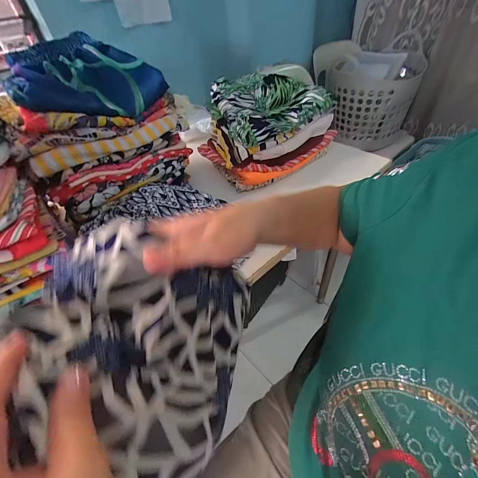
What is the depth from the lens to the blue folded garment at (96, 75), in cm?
43.4
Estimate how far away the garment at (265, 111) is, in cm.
58.9
